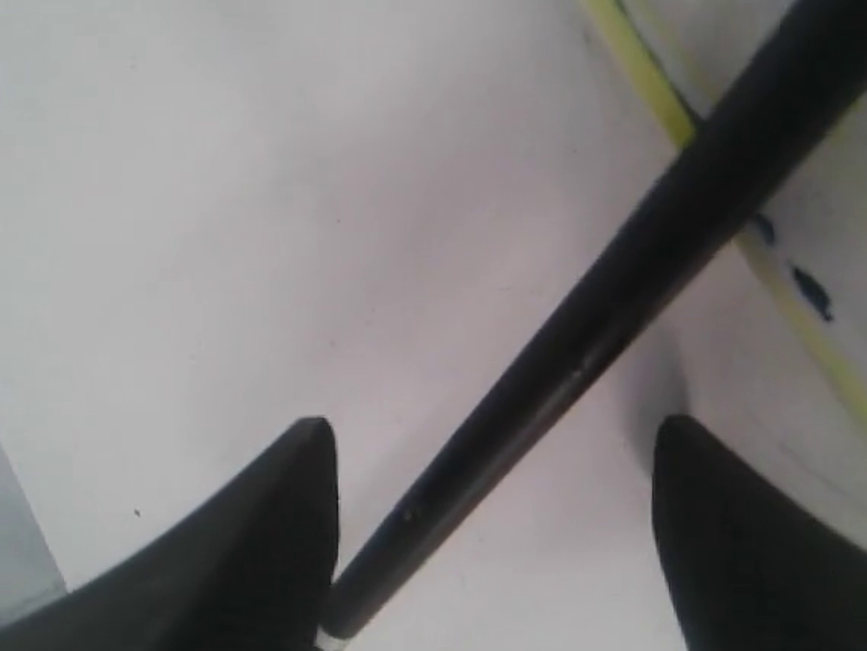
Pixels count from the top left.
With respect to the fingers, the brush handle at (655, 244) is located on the right.
